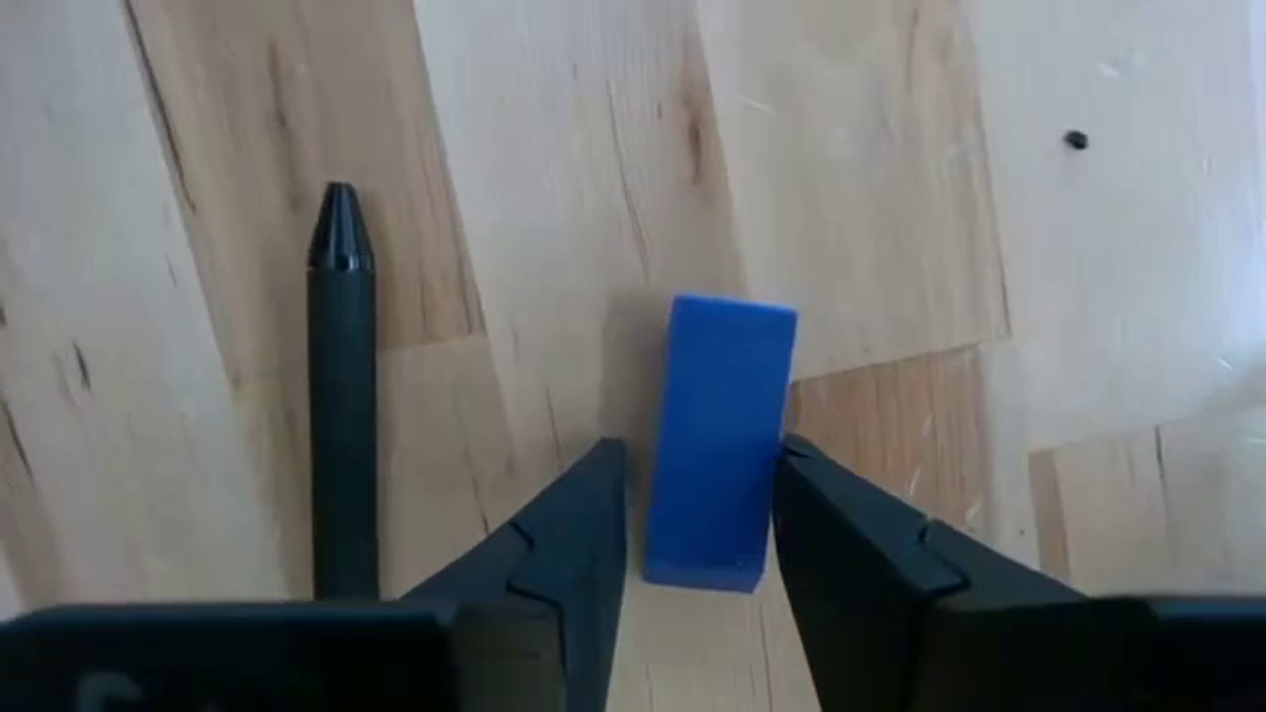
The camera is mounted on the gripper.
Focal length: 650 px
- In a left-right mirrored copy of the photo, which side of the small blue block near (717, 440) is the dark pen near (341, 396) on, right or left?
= right
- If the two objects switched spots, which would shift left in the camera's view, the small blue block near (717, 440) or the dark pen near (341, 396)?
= the small blue block
